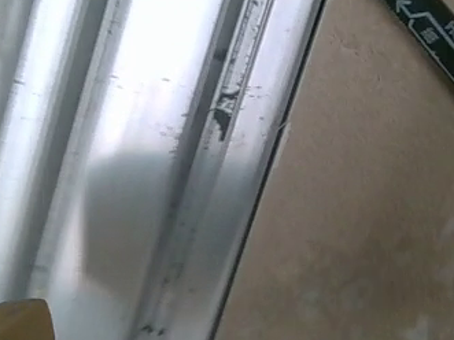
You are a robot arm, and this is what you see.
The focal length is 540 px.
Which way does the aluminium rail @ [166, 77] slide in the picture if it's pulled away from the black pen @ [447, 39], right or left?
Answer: left
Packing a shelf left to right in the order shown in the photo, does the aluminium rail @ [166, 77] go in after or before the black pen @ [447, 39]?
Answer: before
